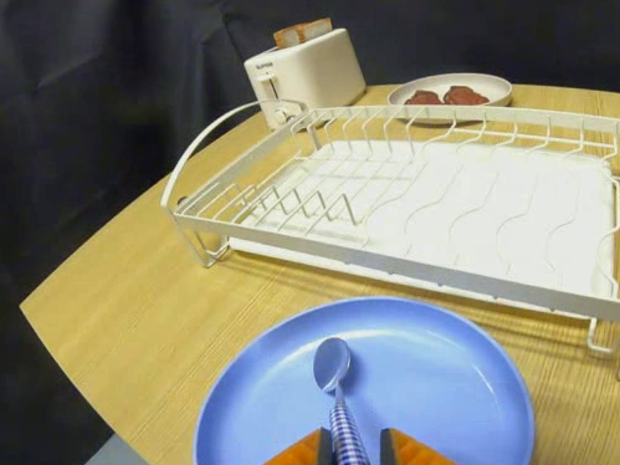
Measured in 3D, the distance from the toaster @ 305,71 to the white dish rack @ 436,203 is 352 millimeters.
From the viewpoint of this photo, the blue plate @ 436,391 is 203 millimeters away.
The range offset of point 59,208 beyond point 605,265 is 651 millimeters.
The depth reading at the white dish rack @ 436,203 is 357 millimeters.
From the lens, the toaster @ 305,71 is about 572 millimeters away.
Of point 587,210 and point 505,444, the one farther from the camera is point 587,210.
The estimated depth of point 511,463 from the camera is 149 millimeters.
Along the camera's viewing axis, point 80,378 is 325 millimeters out.
